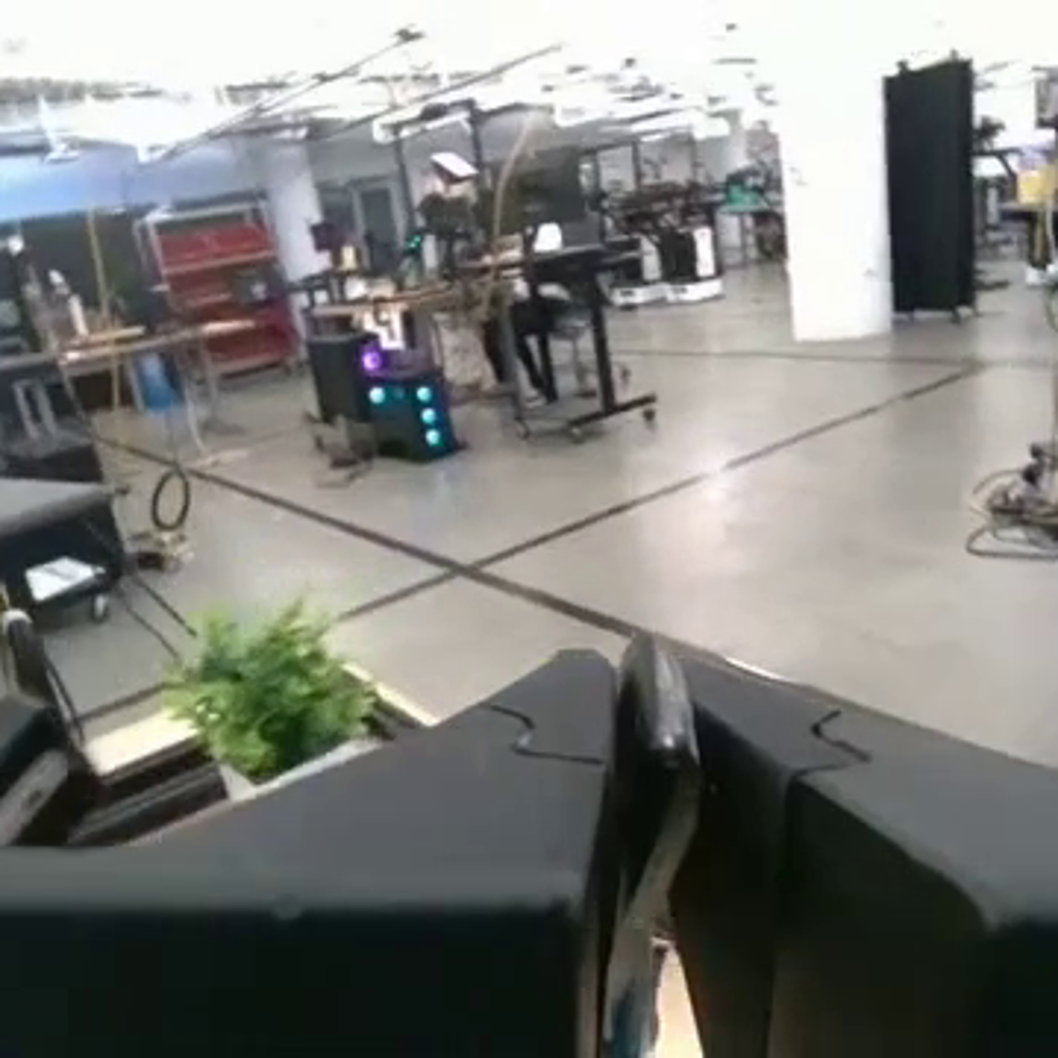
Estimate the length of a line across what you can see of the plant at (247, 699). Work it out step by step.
True size ≈ 8.4 cm
Endpoints: (198, 732), (326, 648)
Apparent size = sqrt((326 - 198)^2 + (732 - 648)^2) = 153 px
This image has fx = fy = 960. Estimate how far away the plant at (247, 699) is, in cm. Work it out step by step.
Depth = focal length * true size / apparent size = 960 * 8.4 / 153 = 52.7 cm
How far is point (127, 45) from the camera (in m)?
4.668
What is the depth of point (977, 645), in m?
2.369
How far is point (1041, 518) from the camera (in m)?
2.975
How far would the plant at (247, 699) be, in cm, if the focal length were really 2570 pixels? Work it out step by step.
Depth = focal length * true size / apparent size = 2570 * 8.4 / 153 = 141.1 cm
